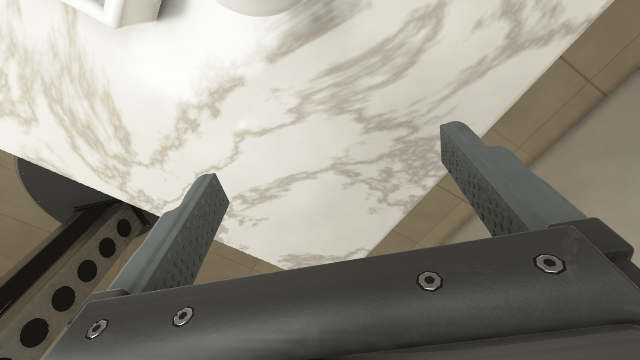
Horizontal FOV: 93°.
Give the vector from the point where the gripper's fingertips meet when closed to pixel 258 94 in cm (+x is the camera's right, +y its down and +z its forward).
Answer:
(-6.1, -7.3, 13.2)

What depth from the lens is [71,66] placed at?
0.903 feet

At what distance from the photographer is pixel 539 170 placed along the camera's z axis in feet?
3.898

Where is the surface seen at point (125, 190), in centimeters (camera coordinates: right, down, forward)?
(-22.0, 1.2, 34.6)

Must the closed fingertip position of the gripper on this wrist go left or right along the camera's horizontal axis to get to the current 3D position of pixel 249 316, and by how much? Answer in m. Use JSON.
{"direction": "left", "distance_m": 0.017}

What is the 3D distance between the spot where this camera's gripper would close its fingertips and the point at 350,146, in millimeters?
164

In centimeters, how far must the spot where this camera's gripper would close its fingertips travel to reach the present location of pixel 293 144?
16.4

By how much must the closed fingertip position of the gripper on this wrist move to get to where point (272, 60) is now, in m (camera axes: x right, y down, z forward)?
(-0.045, -0.099, 0.116)

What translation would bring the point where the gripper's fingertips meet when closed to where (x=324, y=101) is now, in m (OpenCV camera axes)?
(0.001, -0.067, 0.135)

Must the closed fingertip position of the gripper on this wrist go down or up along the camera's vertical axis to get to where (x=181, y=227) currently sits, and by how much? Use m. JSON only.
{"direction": "down", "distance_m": 0.025}

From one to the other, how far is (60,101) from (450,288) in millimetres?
374

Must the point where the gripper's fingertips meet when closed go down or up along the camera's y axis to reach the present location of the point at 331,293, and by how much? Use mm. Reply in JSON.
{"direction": "down", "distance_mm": 29}

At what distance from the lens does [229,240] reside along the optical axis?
383 mm

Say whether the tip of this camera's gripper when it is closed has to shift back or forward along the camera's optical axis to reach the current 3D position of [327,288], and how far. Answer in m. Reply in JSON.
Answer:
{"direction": "back", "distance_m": 0.091}

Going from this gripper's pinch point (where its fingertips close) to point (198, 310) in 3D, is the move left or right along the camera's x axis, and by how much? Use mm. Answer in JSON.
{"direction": "left", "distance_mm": 29}

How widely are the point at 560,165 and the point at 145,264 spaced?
1390 millimetres

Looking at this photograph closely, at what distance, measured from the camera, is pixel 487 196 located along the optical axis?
3.92 inches

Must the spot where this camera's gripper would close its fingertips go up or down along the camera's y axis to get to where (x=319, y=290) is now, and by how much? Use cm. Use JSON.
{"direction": "down", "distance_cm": 2.9}

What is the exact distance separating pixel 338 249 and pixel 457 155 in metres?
0.284

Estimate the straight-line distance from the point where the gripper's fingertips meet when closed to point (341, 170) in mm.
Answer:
175
